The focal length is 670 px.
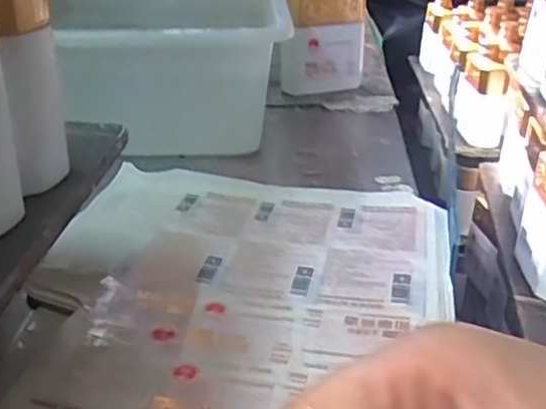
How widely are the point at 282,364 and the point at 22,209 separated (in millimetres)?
187

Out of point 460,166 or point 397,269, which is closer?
point 397,269

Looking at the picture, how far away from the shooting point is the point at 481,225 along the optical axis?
106.5 centimetres

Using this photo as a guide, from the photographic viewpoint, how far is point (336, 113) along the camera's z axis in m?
0.855

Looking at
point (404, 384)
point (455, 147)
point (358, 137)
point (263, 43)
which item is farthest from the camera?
point (455, 147)

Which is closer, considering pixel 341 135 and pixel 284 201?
pixel 284 201

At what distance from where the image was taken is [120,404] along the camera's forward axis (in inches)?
15.73

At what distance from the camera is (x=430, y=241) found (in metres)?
0.549

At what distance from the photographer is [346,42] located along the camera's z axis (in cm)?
90.0

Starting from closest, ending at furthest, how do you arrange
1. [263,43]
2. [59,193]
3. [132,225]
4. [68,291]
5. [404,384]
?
[404,384] → [59,193] → [68,291] → [132,225] → [263,43]

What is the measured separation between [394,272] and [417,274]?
17 millimetres

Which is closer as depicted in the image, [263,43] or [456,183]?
[263,43]

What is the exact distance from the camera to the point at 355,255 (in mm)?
541

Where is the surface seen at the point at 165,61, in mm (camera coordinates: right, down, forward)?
(-108, -143, 670)

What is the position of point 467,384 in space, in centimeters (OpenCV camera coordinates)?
(4.3, 4.0, 15.0)

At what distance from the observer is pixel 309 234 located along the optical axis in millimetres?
573

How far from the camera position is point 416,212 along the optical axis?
1.955 ft

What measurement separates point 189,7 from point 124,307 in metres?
0.800

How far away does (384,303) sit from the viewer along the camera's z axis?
48.0 centimetres

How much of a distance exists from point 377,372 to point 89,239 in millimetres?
456

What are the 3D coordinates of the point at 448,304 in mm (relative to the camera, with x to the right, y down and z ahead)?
(124, 71, 476)

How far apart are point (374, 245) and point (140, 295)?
0.639 ft

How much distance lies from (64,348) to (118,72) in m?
0.343
